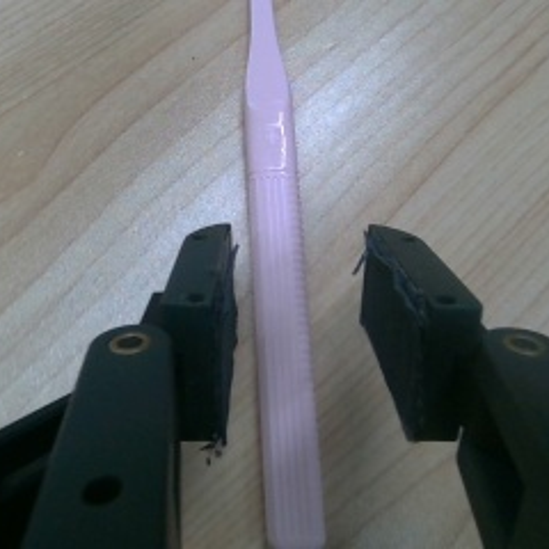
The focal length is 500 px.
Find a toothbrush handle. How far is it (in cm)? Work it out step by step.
Location: (282, 344)
Opposite edges: (253, 276), (303, 273)
Apparent size = √((303 − 253)² + (276 − 273)²) = 50 px
Real size ≈ 1.3 cm
Depth = focal length × real size ÷ apparent size = 500 × 1.3 ÷ 50 = 13.0 cm
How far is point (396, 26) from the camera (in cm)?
14.3
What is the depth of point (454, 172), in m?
0.135
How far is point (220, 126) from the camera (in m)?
0.132
